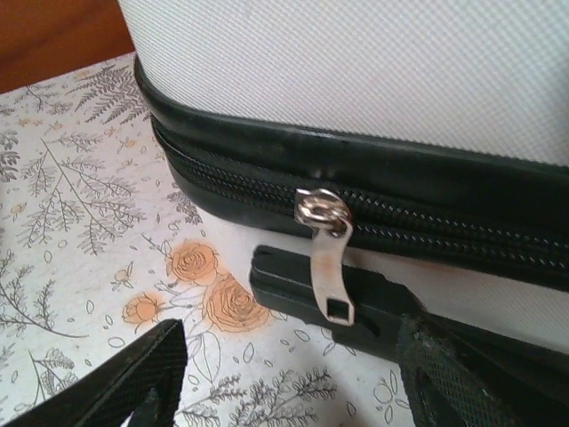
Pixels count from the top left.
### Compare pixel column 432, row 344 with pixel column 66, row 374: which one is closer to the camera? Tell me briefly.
The nearer one is pixel column 432, row 344.

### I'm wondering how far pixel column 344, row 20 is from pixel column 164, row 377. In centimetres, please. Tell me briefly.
My estimate is 8.7 centimeters.

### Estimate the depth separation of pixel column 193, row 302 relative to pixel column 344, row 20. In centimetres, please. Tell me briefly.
12.1 centimeters behind.

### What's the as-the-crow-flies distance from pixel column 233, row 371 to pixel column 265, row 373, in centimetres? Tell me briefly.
Straight line: 1.6 centimeters.

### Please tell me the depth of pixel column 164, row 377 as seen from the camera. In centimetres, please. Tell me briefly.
Approximately 7.9 centimeters.

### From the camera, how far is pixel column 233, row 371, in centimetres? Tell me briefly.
Approximately 16.6 centimeters.

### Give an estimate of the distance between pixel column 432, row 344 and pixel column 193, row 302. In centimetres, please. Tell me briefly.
Around 14.5 centimeters.

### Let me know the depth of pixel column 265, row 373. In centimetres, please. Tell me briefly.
Roughly 16.4 centimeters from the viewpoint.

